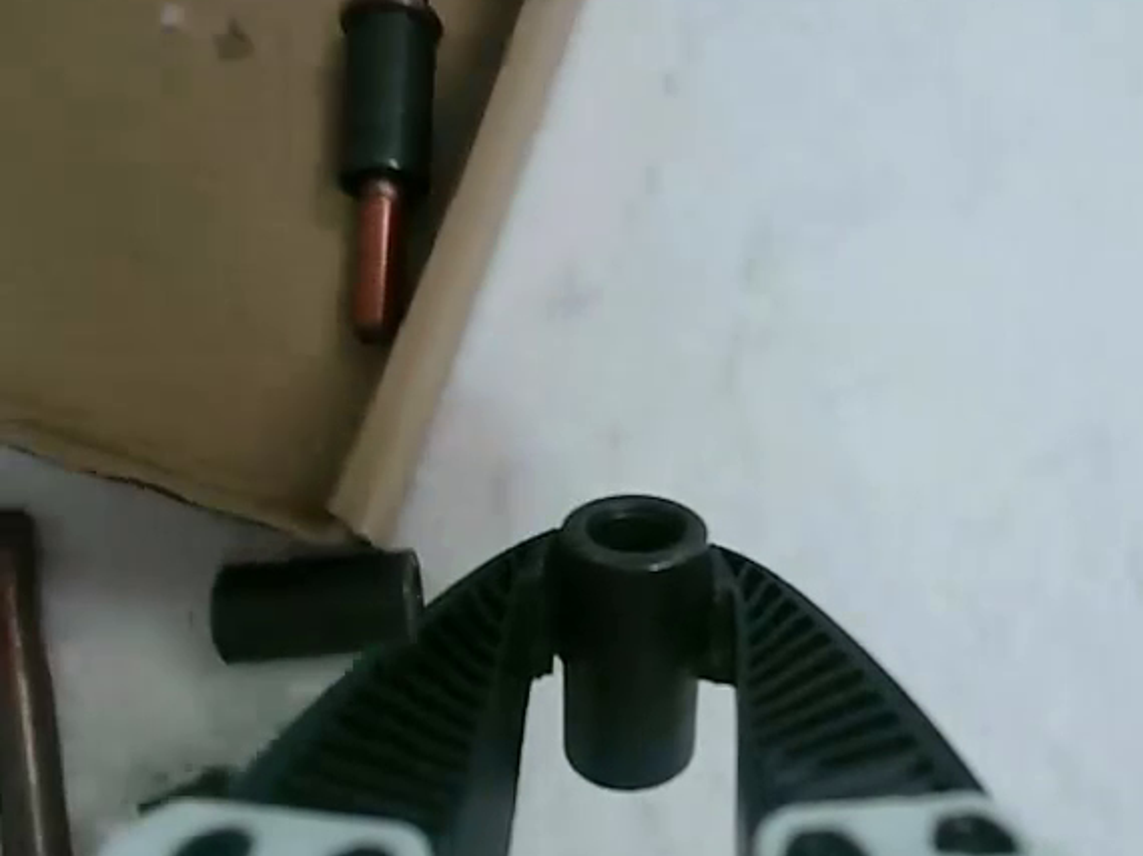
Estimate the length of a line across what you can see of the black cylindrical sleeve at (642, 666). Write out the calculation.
Physical size ≈ 4.1 cm
Edge pixels: (642, 496), (642, 788)
Size in pixels = 788 − 496 = 292 px
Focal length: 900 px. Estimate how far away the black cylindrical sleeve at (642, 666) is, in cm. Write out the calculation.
Distance from the camera = focal length × physical size ÷ size in pixels = 900 × 4.1 ÷ 292 = 12.6 cm
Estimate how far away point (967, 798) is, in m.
0.079
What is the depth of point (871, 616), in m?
0.184
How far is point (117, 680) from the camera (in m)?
0.167
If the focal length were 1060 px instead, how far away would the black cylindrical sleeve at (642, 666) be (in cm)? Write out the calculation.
Distance from the camera = focal length × physical size ÷ size in pixels = 1060 × 4.1 ÷ 292 = 14.9 cm
